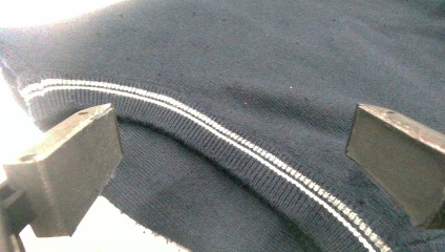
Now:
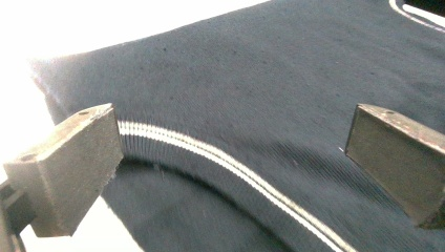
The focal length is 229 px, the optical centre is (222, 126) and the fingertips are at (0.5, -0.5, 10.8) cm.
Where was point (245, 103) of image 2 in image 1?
[200, 57]
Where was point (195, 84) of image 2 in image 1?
[152, 45]
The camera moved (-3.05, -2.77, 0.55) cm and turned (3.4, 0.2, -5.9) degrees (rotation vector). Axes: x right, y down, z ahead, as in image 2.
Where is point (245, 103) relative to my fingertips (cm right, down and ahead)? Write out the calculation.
Same point in image 1: (200, 57)
Lens distortion: small
Without the rotation = (200, 57) rotated by (-3.4, -0.2, 5.9) degrees = (206, 70)
Shift in x = 206 - 245 = -39 px
Pixels from centre = 206 - 222 = -16 px
Depth = (focal length · move right - pixels from centre · move ahead) / shift = (229 · (-3.05) - (-16) · 0.55) / (-39) = (-698.45 - (-8.8)) / (-39) = -689.65 / (-39) = 17.7 cm
Right of the camera = (x - centre x) · depth / focal length = (245 - 222) · 17.7 / 229 = 1.8 cm
Down from the camera = (y - centre y) · depth / focal length = (103 - 126) · 17.7 / 229 = -1.8 cm
Offset = (right, down, depth) - fingertips = (1.8, -1.8, 17.7) - (0.5, -0.5, 10.8) = (1.3, -1.3, 6.9) cm
Between the fingers? no
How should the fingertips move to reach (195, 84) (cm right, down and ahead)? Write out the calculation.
Same point in image 1: (152, 45)
Lens distortion: small
Without the rotation = (152, 45) rotated by (-3.4, -0.2, 5.9) degrees = (160, 53)
Shift in x = 160 - 195 = -35 px
Pixels from centre = 160 - 222 = -62 px
Depth = (focal length · move right - pixels from centre · move ahead) / shift = (229 · (-3.05) - (-62) · 0.55) / (-35) = (-698.45 - (-34.1)) / (-35) = -664.35 / (-35) = 19.0 cm
Right of the camera = (x - centre x) · depth / focal length = (195 - 222) · 19.0 / 229 = -2.2 cm
Down from the camera = (y - centre y) · depth / focal length = (84 - 126) · 19.0 / 229 = -3.5 cm
Offset = (right, down, depth) - fingertips = (-2.2, -3.5, 19.0) - (0.5, -0.5, 10.8) = (-2.7, -3.0, 8.2) cm
Between the fingers? no
